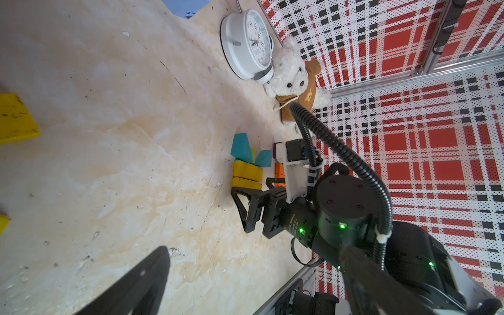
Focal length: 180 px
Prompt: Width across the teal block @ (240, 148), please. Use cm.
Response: The real-world width of the teal block @ (240, 148) is close to 3.8 cm.

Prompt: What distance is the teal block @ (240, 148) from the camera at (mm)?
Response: The depth of the teal block @ (240, 148) is 335 mm.

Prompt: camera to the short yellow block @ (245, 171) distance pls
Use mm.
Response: The range from the camera to the short yellow block @ (245, 171) is 357 mm.

